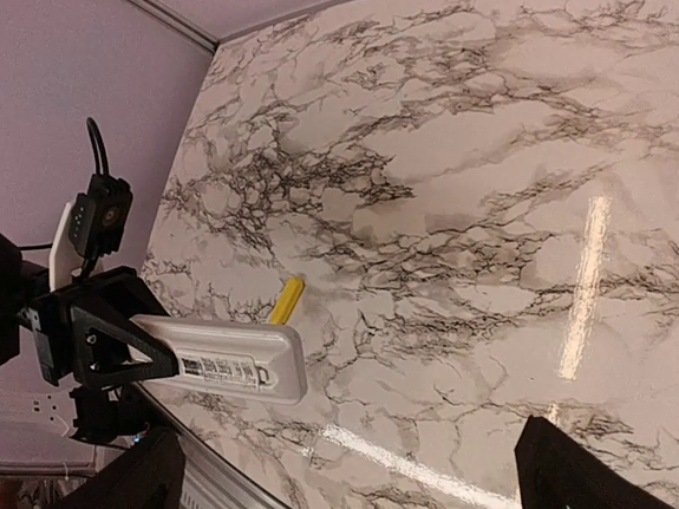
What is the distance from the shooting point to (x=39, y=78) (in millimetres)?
570

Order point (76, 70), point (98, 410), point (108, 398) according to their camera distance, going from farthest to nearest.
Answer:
point (76, 70)
point (108, 398)
point (98, 410)

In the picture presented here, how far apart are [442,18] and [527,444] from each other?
1.652ft

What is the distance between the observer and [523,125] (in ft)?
1.18

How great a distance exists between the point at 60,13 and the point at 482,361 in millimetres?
905

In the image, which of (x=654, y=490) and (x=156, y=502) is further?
(x=654, y=490)

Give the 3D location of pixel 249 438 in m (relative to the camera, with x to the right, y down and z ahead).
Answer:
(-0.115, 0.236, 0.478)

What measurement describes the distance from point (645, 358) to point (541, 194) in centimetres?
17.2

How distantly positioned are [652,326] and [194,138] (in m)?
0.76

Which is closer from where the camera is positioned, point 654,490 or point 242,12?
point 654,490

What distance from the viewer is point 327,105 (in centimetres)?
52.7

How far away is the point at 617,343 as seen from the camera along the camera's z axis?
0.27 m

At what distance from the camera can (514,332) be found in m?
0.33

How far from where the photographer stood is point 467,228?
375 mm

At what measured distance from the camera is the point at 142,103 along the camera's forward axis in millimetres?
751

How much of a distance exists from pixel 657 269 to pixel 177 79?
91.6cm

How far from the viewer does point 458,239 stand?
37.8cm

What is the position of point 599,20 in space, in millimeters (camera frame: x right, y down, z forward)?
(276, -247, 322)

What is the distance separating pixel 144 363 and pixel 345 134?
36.3cm

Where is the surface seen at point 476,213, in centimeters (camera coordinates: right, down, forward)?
(13.0, -3.9, 37.1)

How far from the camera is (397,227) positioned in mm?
421

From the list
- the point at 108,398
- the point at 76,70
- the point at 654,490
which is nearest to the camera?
the point at 654,490
